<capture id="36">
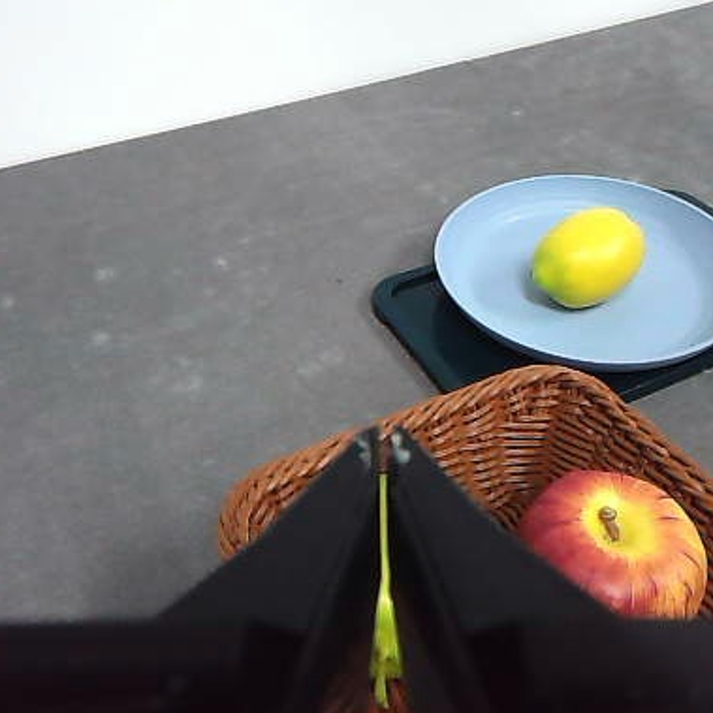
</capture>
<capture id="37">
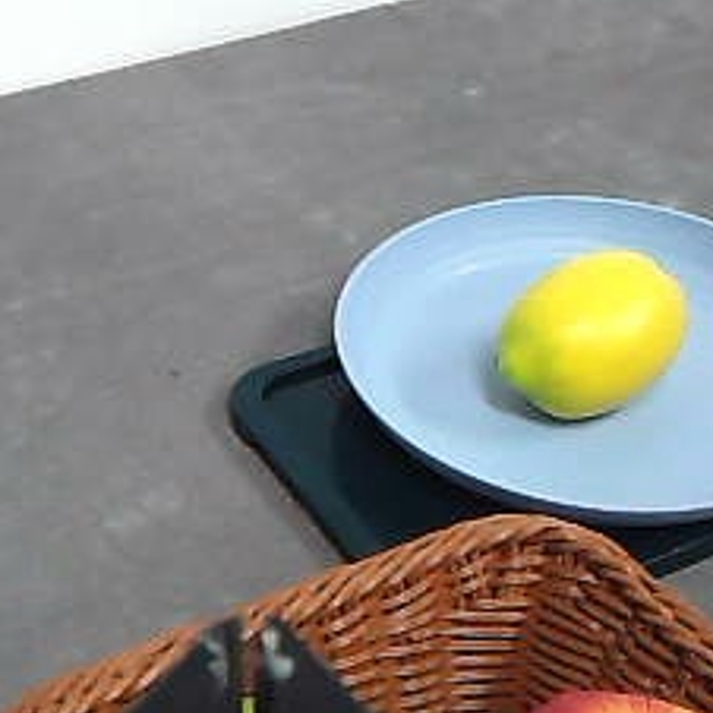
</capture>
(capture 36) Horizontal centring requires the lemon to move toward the left.
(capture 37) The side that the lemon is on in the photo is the right.
